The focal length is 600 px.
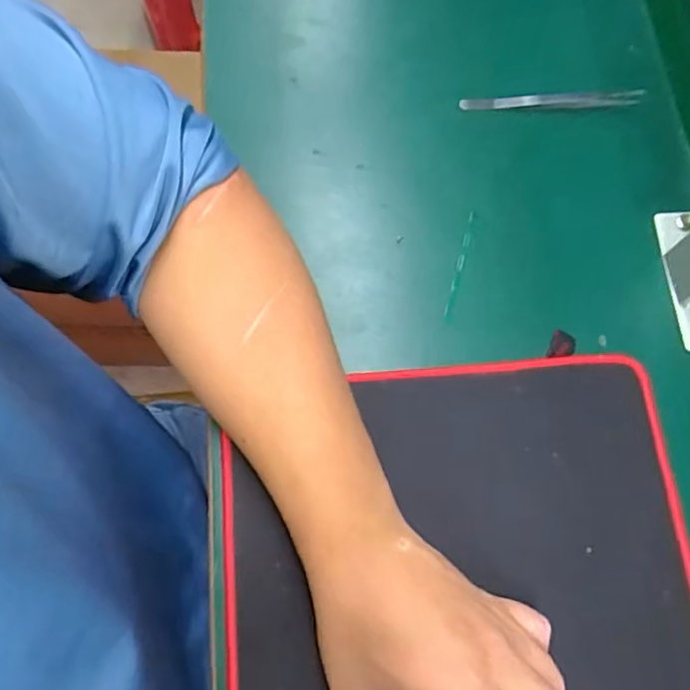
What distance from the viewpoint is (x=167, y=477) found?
0.388 metres

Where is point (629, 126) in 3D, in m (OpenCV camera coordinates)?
(0.201, -0.154, 0.425)

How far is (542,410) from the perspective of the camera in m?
0.367

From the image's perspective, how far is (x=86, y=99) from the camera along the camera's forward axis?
0.261 meters

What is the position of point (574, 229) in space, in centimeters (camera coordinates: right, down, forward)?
(15.7, -7.8, 41.1)

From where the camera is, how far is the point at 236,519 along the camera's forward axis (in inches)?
13.69

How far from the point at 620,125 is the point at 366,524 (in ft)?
1.087

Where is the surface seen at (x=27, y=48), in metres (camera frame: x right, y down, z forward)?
(-0.126, -0.117, 0.239)

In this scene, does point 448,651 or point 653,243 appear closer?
point 448,651

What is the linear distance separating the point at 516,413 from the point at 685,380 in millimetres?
109

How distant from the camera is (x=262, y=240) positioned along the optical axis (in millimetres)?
325

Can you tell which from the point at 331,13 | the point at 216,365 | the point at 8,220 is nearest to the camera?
the point at 8,220

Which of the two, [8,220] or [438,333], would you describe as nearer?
[8,220]

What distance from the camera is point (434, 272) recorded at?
40.3cm

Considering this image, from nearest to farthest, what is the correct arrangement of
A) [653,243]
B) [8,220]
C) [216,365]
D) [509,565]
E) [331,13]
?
[8,220], [216,365], [509,565], [653,243], [331,13]

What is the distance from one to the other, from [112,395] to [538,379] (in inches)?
9.85

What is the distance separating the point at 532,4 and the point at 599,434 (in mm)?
342

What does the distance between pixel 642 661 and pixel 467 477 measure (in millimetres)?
136

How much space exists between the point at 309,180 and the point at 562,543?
29.1 cm

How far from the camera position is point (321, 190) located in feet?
1.402

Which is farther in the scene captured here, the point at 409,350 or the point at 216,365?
the point at 409,350

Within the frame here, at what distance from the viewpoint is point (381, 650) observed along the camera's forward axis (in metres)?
0.272

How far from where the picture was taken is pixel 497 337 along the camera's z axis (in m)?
0.386
